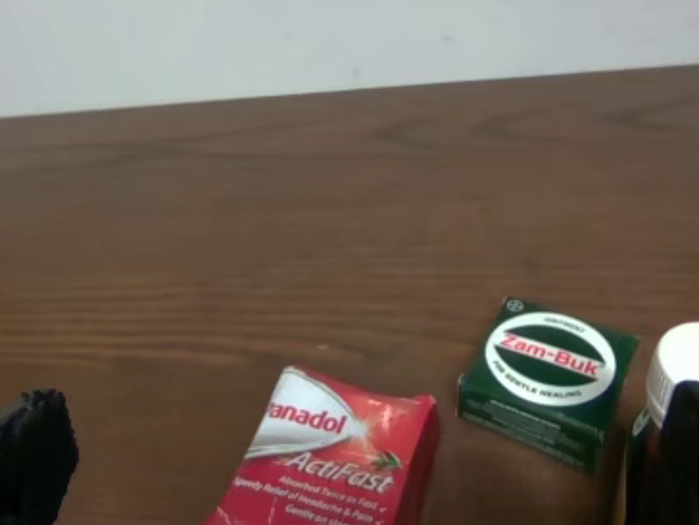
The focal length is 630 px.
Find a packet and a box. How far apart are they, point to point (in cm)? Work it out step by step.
Packet: at (338, 464), depth: about 23.2 cm
Box: at (550, 374), depth: about 26.9 cm
Gap across the image: about 9.4 cm
Depth gap = 26.9 - 23.2 = 3.7 cm
Distance = sqrt(gap across the image^2 + depth gap^2) = sqrt(9.4^2 + 3.7^2) = 10.1 cm
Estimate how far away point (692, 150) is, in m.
0.46
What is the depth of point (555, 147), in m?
0.48
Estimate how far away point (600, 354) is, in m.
0.27
